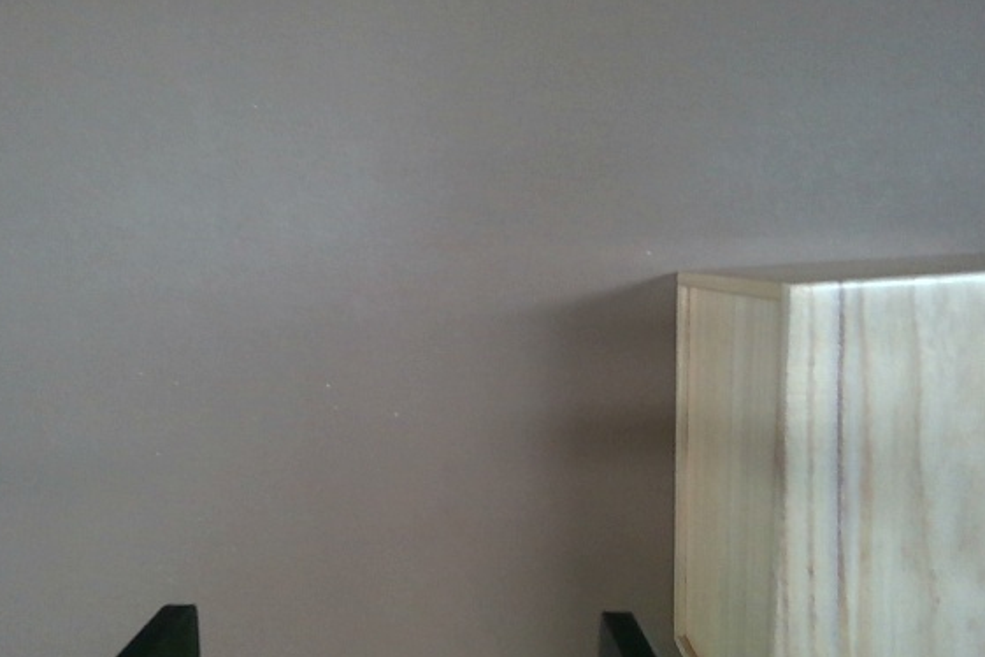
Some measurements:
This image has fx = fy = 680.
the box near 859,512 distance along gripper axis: 23.1 cm.
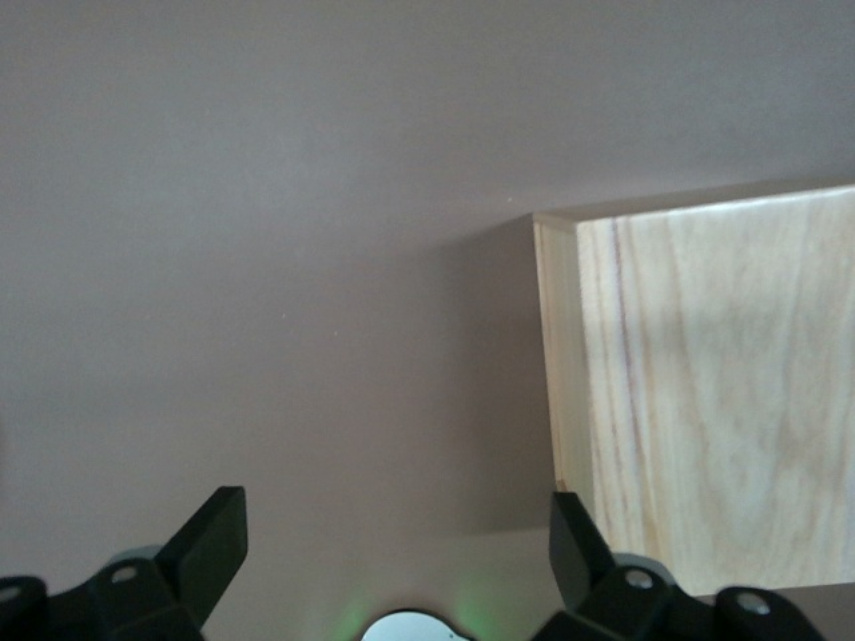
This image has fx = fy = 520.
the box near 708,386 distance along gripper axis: 24.8 cm.
